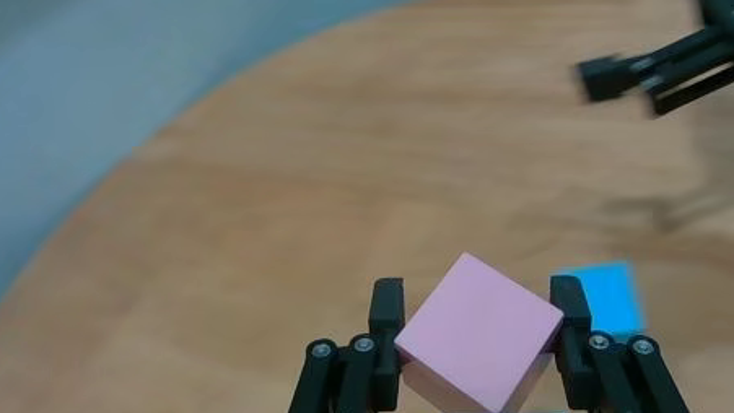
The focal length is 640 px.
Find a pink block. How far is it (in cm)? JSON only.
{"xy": [474, 343], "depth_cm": 15.2}
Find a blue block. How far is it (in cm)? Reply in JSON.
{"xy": [609, 286], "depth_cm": 24.5}
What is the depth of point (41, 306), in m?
0.399
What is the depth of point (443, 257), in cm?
34.8
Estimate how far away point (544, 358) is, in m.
0.160
